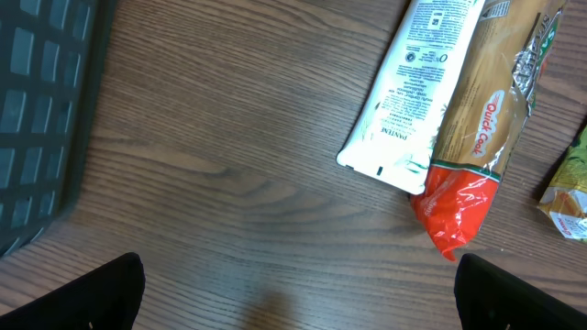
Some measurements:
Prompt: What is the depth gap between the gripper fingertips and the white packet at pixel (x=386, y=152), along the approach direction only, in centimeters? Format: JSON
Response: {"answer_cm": 15.6}

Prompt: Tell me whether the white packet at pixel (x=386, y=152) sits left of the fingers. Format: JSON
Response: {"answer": false}

